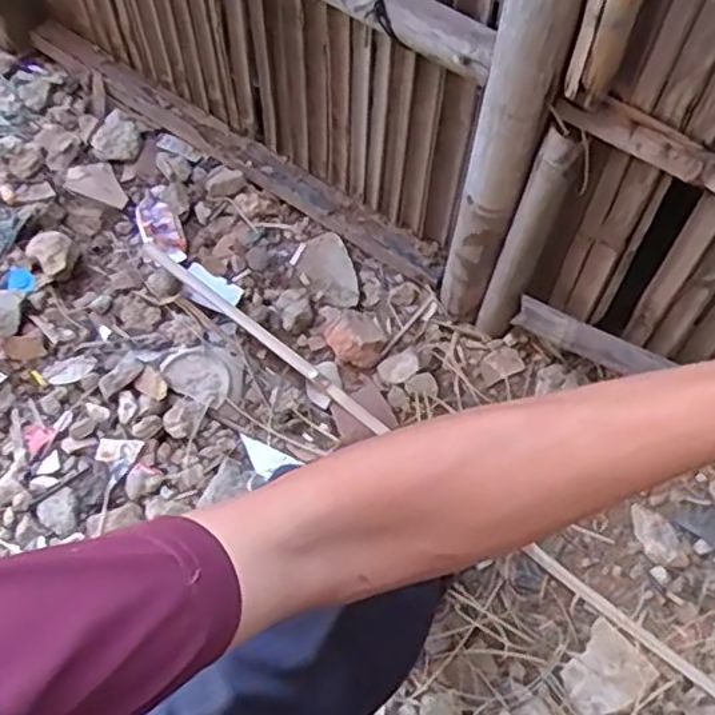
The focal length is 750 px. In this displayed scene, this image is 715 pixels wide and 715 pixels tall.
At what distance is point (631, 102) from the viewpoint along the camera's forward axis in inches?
32.22

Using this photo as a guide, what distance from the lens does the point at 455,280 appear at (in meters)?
1.147

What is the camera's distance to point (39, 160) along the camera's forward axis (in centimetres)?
140.3

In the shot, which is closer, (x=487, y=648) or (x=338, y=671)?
(x=338, y=671)

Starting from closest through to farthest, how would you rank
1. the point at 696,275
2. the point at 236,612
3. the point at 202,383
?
1. the point at 236,612
2. the point at 696,275
3. the point at 202,383

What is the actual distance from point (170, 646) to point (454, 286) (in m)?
0.916

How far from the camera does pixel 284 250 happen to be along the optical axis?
1.297 m

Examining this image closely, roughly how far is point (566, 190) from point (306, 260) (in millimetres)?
500

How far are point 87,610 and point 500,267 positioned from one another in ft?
2.885

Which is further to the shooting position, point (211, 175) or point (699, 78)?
point (211, 175)

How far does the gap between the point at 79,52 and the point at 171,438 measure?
918 mm

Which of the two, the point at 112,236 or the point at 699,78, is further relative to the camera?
the point at 112,236

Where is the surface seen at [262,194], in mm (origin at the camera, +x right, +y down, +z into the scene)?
(-168, -288, 1330)

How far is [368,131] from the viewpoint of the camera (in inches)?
45.09

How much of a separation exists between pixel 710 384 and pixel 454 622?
2.441ft

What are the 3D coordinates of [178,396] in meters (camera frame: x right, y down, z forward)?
(-0.271, 0.059, 1.139)

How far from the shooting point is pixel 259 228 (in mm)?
1333

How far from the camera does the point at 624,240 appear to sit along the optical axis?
3.164ft

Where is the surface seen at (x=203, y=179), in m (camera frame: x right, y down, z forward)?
(-0.276, -0.319, 1.351)

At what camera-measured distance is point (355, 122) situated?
1163 mm

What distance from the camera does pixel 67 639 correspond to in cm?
27.2

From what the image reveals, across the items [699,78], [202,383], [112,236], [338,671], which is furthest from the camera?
[112,236]

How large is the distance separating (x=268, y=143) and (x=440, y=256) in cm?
38.8
